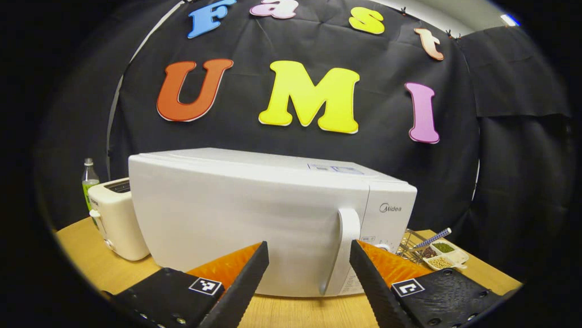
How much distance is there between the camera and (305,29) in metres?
0.543

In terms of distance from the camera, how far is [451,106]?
1.740ft

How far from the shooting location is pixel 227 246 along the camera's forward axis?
183mm

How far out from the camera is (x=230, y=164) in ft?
0.634

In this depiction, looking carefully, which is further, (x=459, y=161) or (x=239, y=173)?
(x=459, y=161)

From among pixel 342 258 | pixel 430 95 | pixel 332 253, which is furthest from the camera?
pixel 430 95

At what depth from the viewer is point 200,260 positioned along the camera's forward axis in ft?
0.615

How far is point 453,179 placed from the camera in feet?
1.757

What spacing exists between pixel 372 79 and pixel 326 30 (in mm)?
319

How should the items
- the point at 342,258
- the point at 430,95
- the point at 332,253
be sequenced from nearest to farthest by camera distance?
the point at 342,258 < the point at 332,253 < the point at 430,95

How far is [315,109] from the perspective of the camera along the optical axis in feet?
1.852

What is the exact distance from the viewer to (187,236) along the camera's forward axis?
18.3 centimetres

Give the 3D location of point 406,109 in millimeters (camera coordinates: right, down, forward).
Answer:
(416, -230, 536)

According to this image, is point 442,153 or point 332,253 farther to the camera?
point 442,153

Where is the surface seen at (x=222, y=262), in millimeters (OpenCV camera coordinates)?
(-50, 77, 103)

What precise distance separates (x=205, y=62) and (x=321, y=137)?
0.556 m

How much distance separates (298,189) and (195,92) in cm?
60.4

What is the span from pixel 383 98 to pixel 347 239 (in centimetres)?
60.0

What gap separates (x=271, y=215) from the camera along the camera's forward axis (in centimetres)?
17.8

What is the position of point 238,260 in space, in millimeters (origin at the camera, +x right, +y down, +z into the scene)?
(-40, 78, 110)

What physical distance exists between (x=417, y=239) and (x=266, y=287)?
18.23 inches

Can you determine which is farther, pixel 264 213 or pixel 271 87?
pixel 271 87

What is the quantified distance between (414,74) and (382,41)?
8.67 inches
